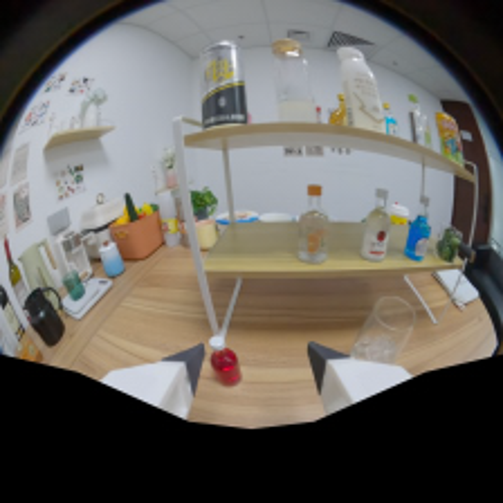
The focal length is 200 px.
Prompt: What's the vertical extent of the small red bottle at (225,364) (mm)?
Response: 97

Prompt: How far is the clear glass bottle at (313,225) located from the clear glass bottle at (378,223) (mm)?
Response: 90

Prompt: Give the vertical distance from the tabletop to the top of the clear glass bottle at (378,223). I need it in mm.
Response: 245

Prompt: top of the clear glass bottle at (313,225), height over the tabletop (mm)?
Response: 247

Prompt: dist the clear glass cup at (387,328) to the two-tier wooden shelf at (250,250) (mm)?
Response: 217

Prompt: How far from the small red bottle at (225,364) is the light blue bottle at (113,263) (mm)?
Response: 539

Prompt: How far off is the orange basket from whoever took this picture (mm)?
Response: 607

